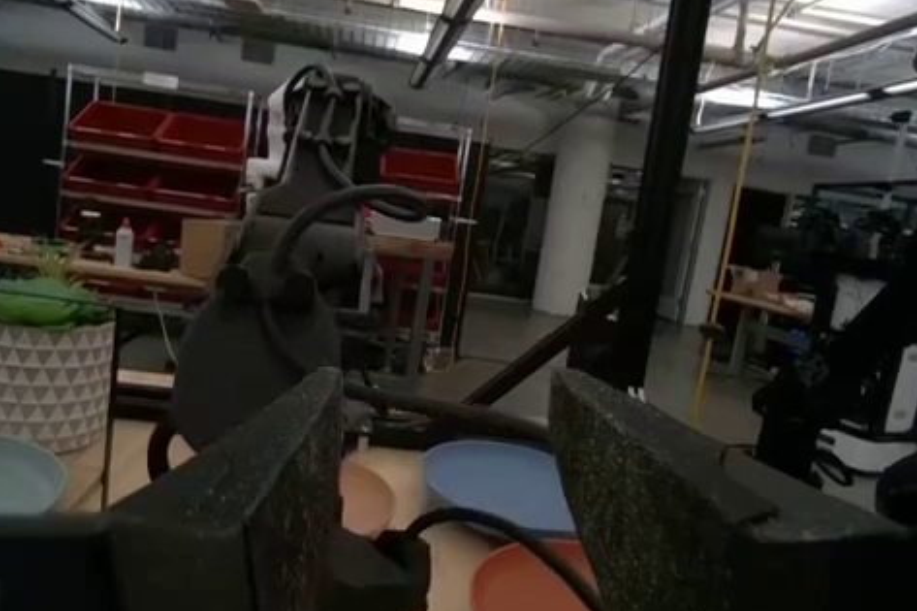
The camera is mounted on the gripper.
Q: Exercise: find the lateral displacement from the fingertips to the orange plate seen at (526, 604). I need it in cm. Round it.
A: right: 8
Q: How far in the gripper's pointing direction does the orange plate seen at (526, 604) lie beyond the fingertips in cm? Round it. Number only.
A: 26
Q: in my own camera frame should I move up or down so I'm pointing straight at the orange plate seen at (526, 604)
A: down
